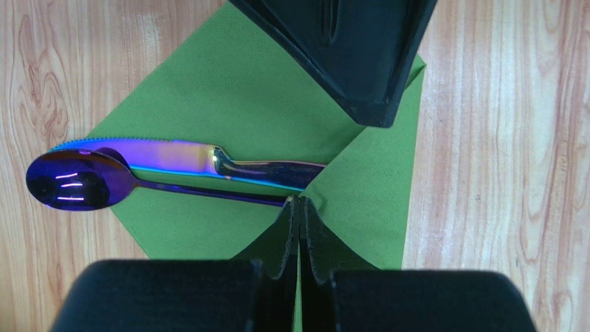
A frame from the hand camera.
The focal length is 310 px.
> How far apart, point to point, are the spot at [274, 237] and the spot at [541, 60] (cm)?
16.5 cm
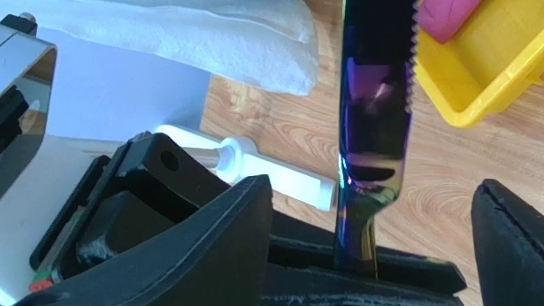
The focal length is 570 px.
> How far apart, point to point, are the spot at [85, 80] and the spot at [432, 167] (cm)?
48.4 cm
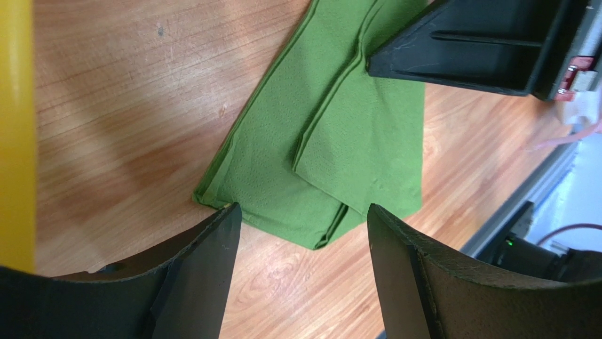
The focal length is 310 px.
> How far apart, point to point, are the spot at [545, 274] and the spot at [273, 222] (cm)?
40.1 cm
